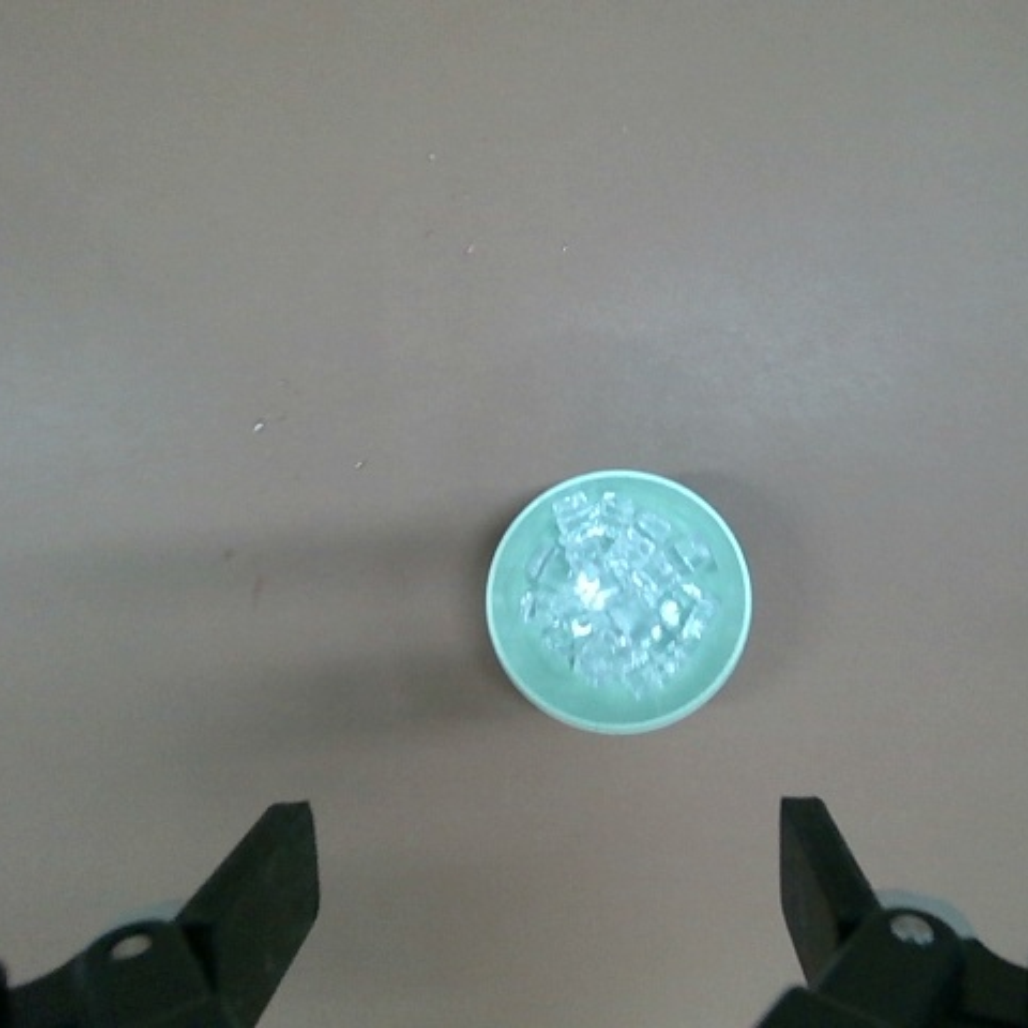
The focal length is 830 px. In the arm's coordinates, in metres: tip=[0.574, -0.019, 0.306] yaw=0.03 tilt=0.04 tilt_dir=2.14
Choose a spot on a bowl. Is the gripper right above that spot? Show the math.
Bowl: pixel (620, 609)
Where the gripper would land: (589, 586)
Gap right in the image ≈ 0.017 m
Gap up in the image ≈ -0.013 m
Image right, in the arm's axes = (cos(yaw), sin(yaw)) = (cos(0.03), sin(0.03)) = (1.000, 0.030)
Image up, in the arm's axes = (-sin(yaw), cos(yaw)) = (-0.030, 1.000)
Move = gap right × image right + gap up × image up = 0.017 × (1.000, 0.030) + (-0.013) × (-0.030, 1.000) = (0.017, -0.012) m
Goal = tip + move = (0.574, -0.019) + (0.017, -0.012) = (0.591, -0.031) m
Distance to move = √(0.017² + (-0.012)²) = 0.021 m
Lined up (within 0.02 m)? 0.021 ≥ 0.02, so no
